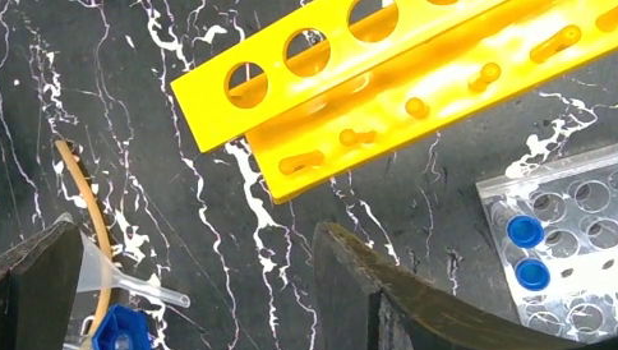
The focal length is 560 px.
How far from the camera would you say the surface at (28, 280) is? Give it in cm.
10.3 cm
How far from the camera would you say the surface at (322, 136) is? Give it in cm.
33.0 cm
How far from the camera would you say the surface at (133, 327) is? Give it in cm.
37.1 cm
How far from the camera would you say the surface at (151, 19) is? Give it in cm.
36.1 cm
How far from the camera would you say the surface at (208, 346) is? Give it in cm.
37.4 cm
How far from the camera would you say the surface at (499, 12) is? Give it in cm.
30.2 cm
